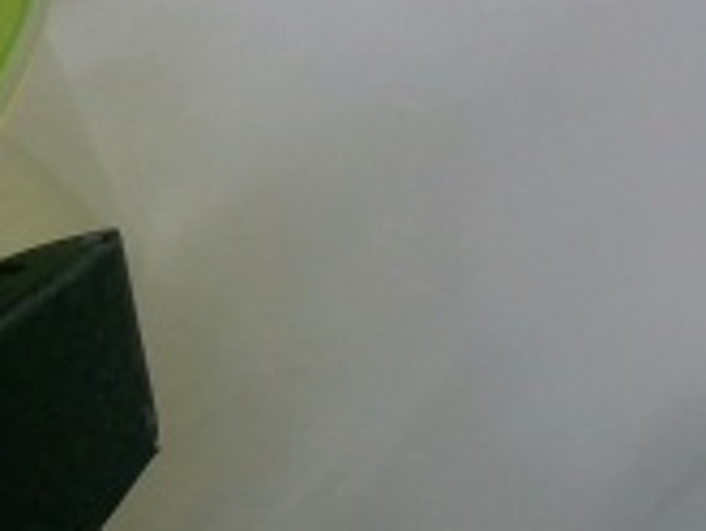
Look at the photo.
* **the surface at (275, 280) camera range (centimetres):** 14.8
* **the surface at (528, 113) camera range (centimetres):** 15.4
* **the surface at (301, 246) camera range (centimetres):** 15.0
